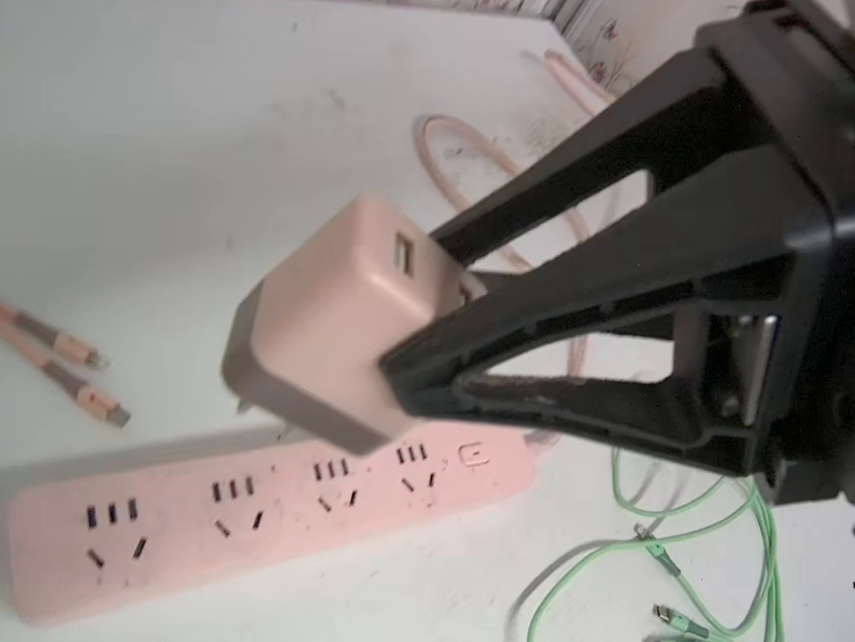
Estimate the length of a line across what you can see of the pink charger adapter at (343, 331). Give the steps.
Physical size ≈ 4.9 cm
Opposite edges: (296, 423), (404, 215)
Size in the image = √((404 - 296)² + (423 - 215)²) = 234 px
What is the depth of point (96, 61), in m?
0.340
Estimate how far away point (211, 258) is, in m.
0.325
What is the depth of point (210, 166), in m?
0.350
